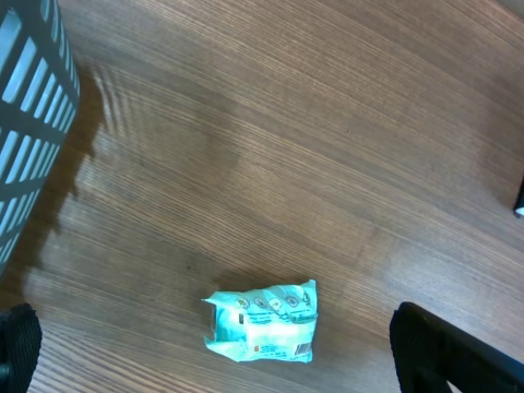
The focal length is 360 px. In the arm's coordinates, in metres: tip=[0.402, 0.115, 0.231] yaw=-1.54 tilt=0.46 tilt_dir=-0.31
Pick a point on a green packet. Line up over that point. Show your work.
Green packet: pixel (263, 325)
Spot straight below the gripper: (174, 226)
Gap right in the image ≈ 0.077 m
Gap up in the image ≈ -0.084 m
Image right, in the arm's axes = (cos(yaw), sin(yaw)) = (cos(-1.54), sin(-1.54)) = (0.031, -1.000)
Image up, in the arm's axes = (-sin(yaw), cos(yaw)) = (1.000, 0.031)
Move = gap right × image right + gap up × image up = 0.077 × (0.031, -1.000) + (-0.084) × (1.000, 0.031) = (-0.082, -0.080) m
Goal = tip + move = (0.402, 0.115) + (-0.082, -0.080) = (0.320, 0.035) m
Length of the move = √((-0.082)² + (-0.080)²) = 0.115 m
Already lined up (within 0.02 m)? 0.115 ≥ 0.02, so no
